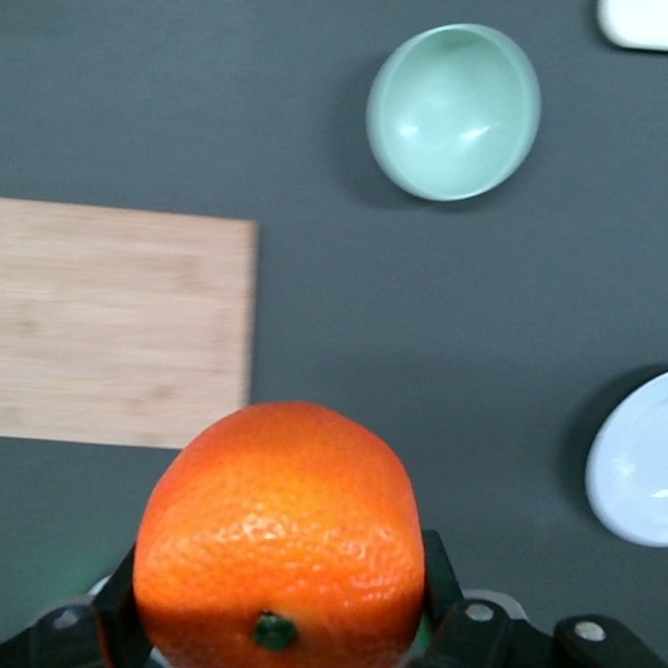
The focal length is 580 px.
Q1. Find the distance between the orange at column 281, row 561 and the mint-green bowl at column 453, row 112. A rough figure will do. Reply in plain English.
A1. Just about 50 cm.

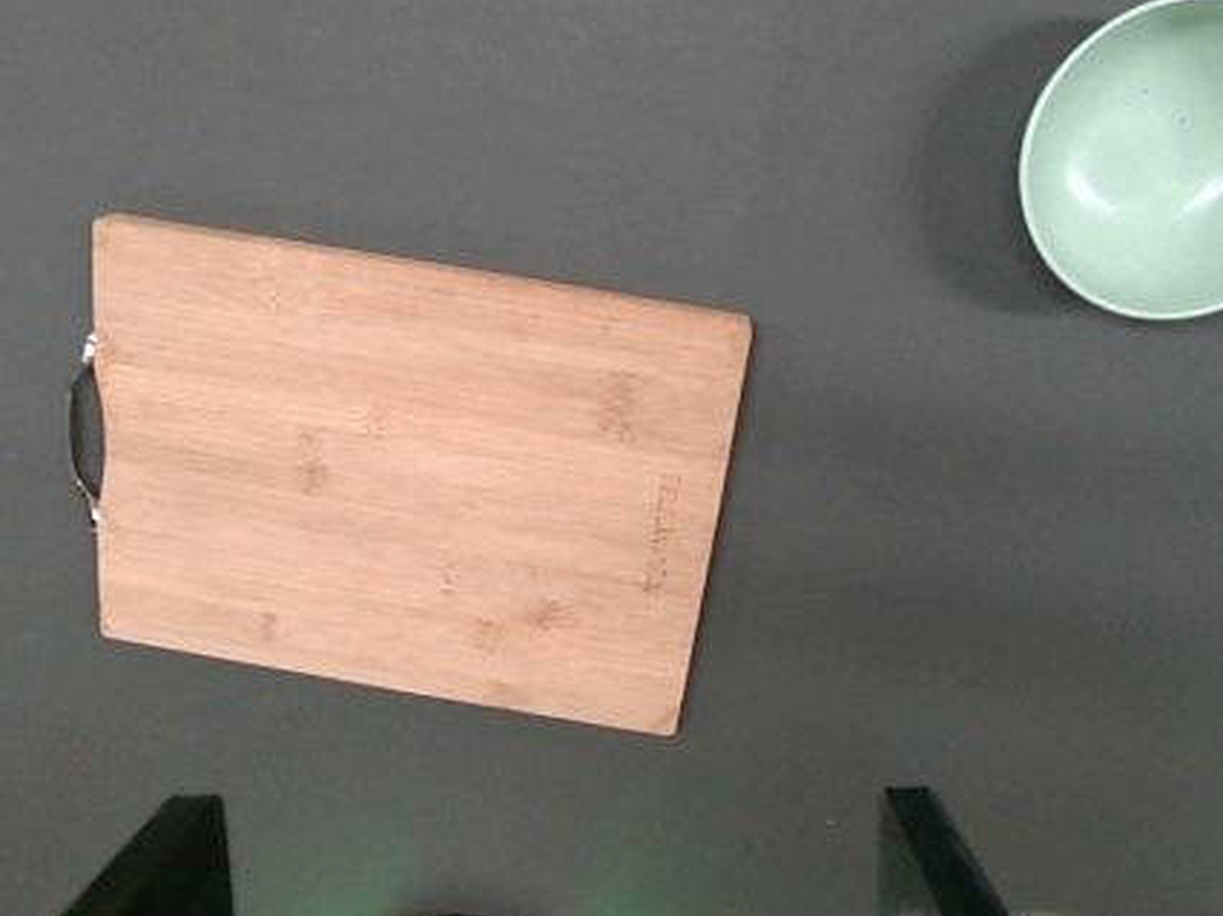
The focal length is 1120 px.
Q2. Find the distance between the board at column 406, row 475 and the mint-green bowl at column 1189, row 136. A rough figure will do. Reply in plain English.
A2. Just about 41 cm.

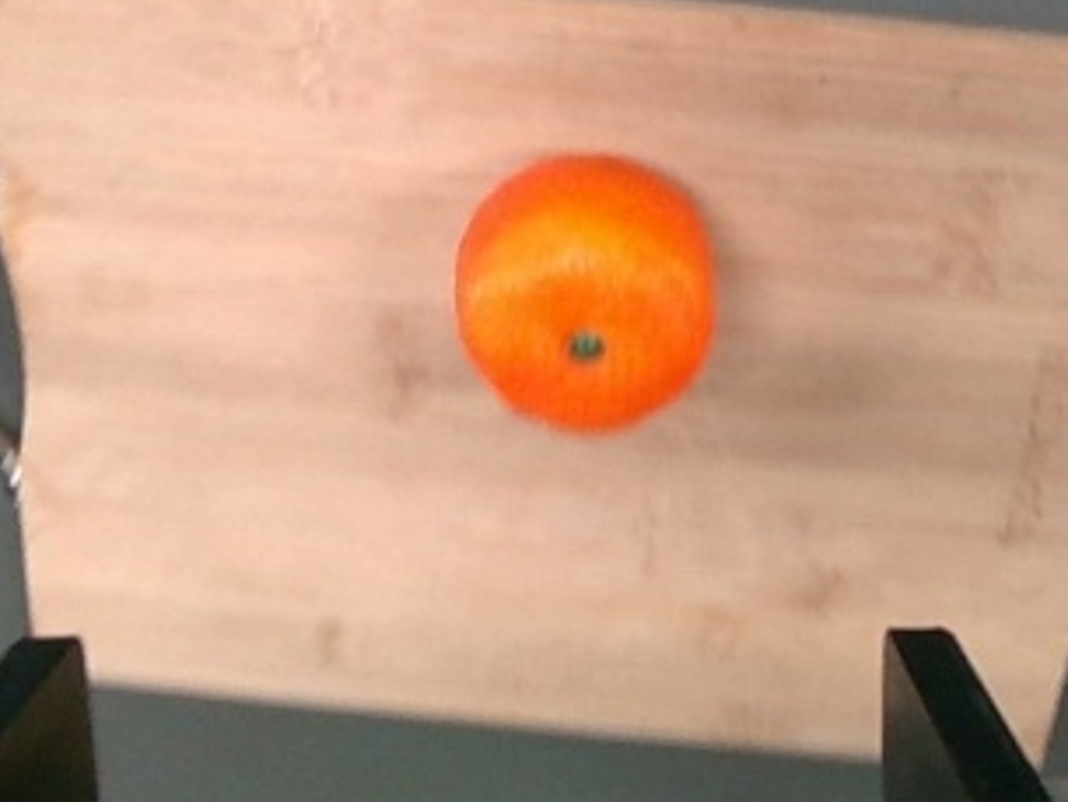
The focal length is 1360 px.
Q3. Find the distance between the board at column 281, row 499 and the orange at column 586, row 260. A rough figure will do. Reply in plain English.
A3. Just about 15 cm.

